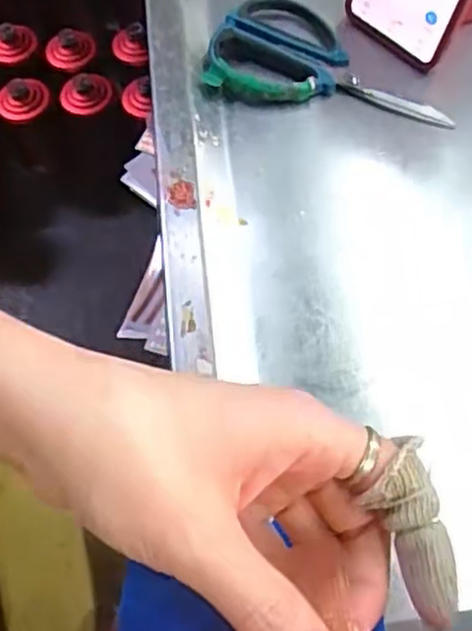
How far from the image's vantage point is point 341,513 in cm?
25.0

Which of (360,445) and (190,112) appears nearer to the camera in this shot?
(360,445)

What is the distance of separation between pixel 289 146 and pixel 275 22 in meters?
0.100

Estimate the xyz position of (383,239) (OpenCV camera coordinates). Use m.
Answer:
(0.086, -0.045, 0.396)

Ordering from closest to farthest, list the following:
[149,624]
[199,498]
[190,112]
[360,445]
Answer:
[199,498], [360,445], [149,624], [190,112]

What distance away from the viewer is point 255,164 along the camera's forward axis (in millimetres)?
418

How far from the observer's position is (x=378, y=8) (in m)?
0.451

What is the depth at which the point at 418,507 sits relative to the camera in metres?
0.232

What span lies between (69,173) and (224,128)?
0.732 m

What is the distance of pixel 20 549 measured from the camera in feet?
1.390

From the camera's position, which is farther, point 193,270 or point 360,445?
point 193,270

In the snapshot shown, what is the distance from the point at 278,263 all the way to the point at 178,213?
6.6cm

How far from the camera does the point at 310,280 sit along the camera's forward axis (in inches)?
15.10

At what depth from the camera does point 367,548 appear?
0.246 metres

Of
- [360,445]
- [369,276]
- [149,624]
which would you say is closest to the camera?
[360,445]

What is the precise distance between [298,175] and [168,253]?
0.094 meters

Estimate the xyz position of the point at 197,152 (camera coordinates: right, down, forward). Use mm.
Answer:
(-24, -101, 416)

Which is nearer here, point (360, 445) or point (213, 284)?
point (360, 445)

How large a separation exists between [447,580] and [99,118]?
94.5 cm

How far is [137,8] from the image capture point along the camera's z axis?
1.125 meters

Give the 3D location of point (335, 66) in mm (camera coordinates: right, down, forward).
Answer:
(67, -167, 442)

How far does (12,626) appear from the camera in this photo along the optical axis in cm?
40.3

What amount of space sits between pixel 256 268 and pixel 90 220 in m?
0.799
